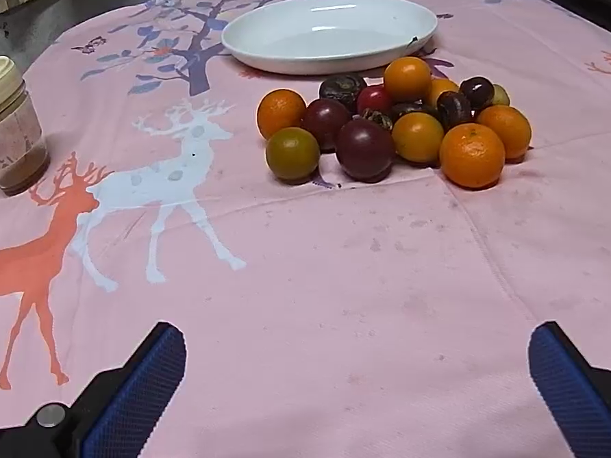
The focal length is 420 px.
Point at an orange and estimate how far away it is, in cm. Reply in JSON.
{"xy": [473, 157], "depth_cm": 27.0}
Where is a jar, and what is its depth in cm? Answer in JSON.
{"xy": [2, 147], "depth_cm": 28.1}
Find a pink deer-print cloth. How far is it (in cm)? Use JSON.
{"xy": [355, 447], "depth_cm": 15.9}
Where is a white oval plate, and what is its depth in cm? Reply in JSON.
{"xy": [321, 33], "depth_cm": 51.5}
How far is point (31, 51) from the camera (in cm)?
100.9
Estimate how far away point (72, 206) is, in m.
0.291
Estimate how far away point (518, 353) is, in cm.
18.7
